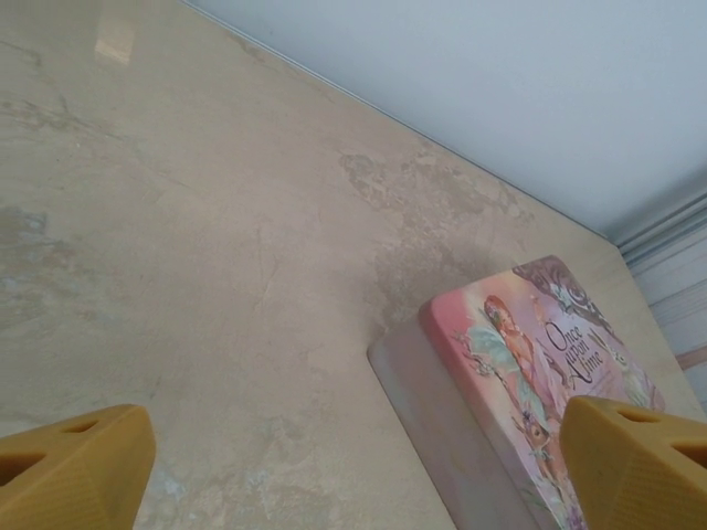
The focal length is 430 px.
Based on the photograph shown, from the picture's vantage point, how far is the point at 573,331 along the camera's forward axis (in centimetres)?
39.3

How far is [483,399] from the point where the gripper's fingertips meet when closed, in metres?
0.213

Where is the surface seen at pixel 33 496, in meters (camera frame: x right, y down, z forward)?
(-0.046, 0.034, 0.062)

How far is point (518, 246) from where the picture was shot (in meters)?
0.619

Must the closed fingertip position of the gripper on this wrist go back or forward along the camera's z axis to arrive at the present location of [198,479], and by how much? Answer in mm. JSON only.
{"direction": "forward", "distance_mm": 147}

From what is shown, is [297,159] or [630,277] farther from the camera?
[630,277]

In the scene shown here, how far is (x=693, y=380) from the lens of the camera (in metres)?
0.740

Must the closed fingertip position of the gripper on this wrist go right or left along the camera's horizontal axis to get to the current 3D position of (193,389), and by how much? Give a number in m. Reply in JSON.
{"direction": "left", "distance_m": 0.097}

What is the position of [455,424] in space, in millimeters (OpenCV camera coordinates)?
(74, 113, 298)

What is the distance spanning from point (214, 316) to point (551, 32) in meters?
0.623

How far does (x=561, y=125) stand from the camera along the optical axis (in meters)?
0.744

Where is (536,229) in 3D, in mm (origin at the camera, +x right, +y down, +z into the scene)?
(299, -53, 686)

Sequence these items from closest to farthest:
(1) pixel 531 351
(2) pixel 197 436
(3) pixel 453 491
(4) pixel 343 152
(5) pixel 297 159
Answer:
(2) pixel 197 436, (3) pixel 453 491, (1) pixel 531 351, (5) pixel 297 159, (4) pixel 343 152

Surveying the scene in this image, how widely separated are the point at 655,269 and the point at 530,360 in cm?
70.1

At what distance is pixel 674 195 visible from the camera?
85.6cm

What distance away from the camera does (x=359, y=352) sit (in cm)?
35.5

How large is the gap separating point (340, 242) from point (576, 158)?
60.5 centimetres

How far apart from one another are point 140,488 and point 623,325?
29.61 inches

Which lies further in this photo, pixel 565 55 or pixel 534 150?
pixel 534 150

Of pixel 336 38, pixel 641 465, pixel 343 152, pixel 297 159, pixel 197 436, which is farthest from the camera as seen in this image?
pixel 336 38

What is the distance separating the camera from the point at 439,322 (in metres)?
0.297

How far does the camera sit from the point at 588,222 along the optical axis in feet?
3.088

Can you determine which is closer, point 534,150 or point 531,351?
point 531,351

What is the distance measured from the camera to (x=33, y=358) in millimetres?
229

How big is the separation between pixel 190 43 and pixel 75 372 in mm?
368

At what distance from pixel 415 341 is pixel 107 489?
0.831ft

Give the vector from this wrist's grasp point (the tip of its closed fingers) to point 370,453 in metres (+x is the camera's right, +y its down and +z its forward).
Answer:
(0.015, 0.103, 0.215)
